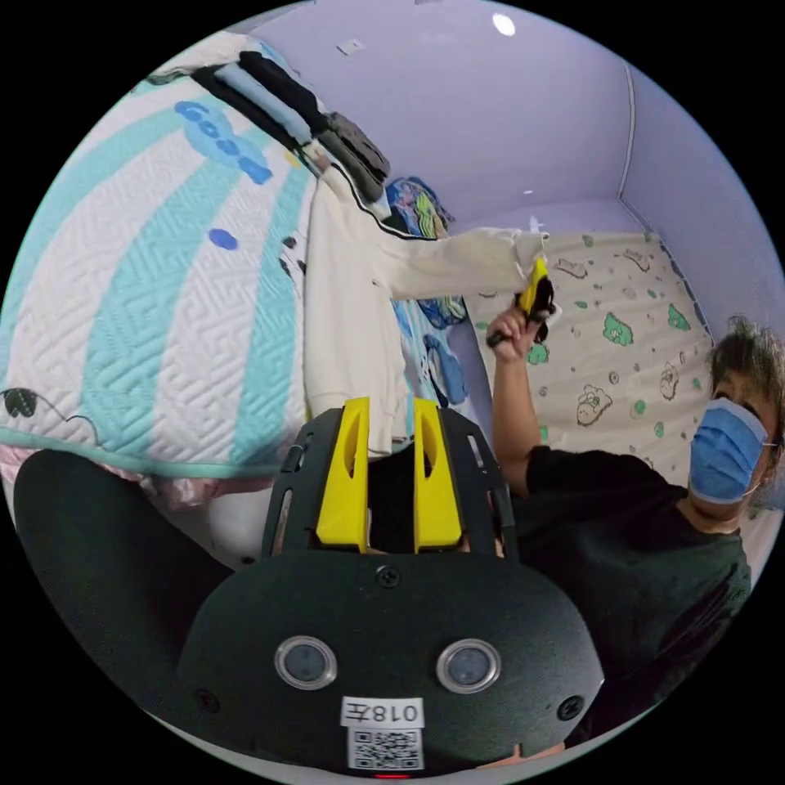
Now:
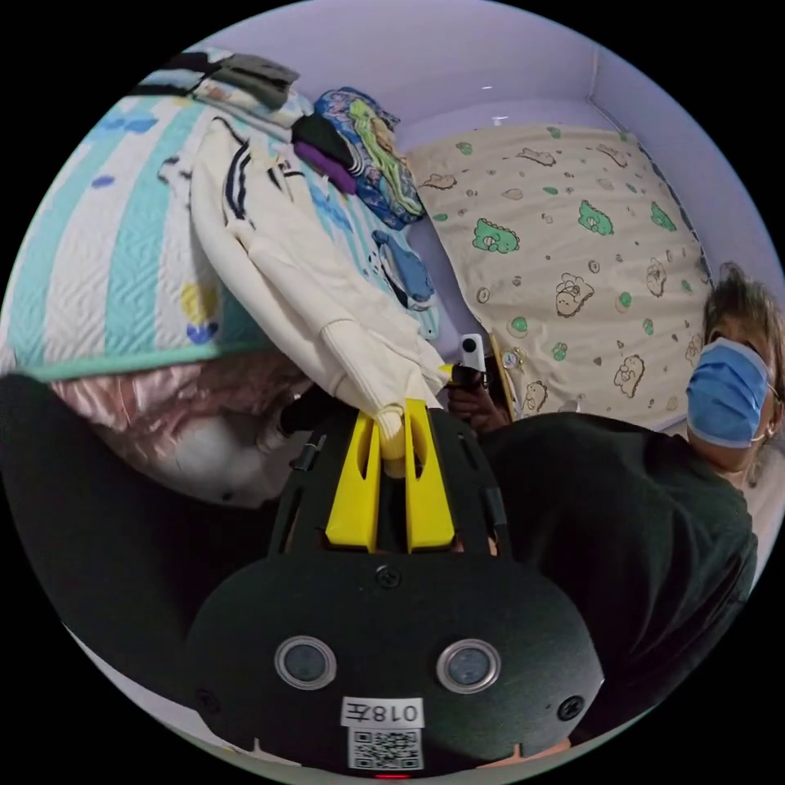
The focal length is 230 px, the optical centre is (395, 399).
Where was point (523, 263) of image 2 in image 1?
[550, 375]
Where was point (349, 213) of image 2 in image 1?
[410, 318]
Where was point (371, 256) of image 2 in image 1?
[422, 361]
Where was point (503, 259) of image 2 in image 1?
[533, 370]
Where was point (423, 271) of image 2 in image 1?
[461, 375]
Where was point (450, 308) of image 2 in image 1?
[480, 412]
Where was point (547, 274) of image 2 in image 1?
[571, 385]
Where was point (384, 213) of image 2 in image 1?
[433, 315]
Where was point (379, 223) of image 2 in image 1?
[428, 325]
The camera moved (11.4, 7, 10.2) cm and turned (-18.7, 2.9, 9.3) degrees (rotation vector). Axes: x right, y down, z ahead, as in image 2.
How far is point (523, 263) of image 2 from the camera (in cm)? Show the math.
Match in image 1: (550, 375)
Lens distortion: too large to triangulate
Estimated depth ~ 104.7 cm
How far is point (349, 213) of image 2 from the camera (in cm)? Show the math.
Match in image 1: (410, 318)
Lens distortion: too large to triangulate
Estimated depth ~ 72.2 cm
